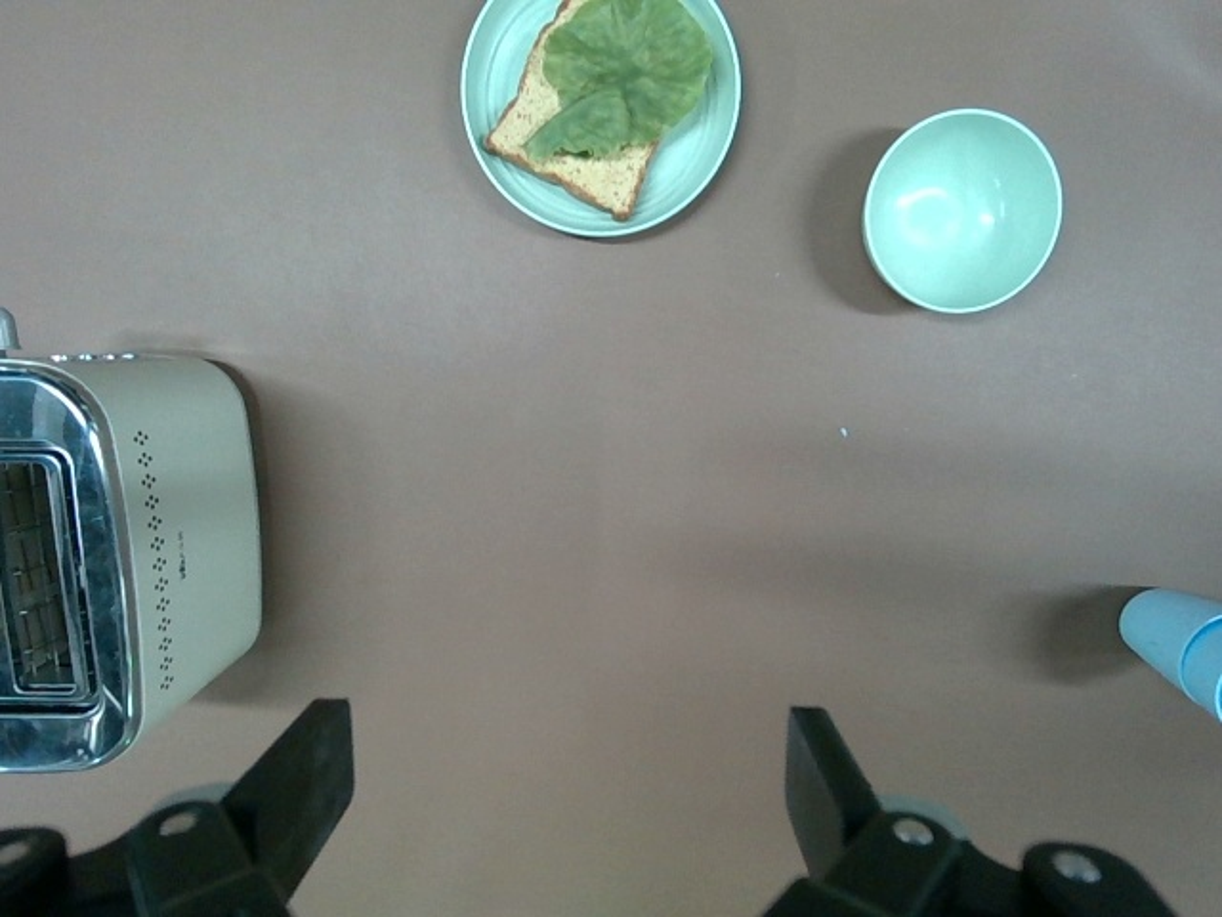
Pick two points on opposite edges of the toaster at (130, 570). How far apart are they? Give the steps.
Physical size ≈ 25.0 cm
Opposite edges: (130, 354), (130, 744)
Size in pixels = 744 - 354 = 390 px
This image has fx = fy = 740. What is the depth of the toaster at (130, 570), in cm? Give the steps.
Depth = focal length × physical size / size in pixels = 740 × 25.0 / 390 = 47.4 cm
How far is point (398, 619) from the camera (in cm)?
61.4
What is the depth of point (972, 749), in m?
0.625
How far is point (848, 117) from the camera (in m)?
0.543
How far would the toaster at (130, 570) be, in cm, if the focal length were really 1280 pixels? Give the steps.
Depth = focal length × physical size / size in pixels = 1280 × 25.0 / 390 = 82.1 cm
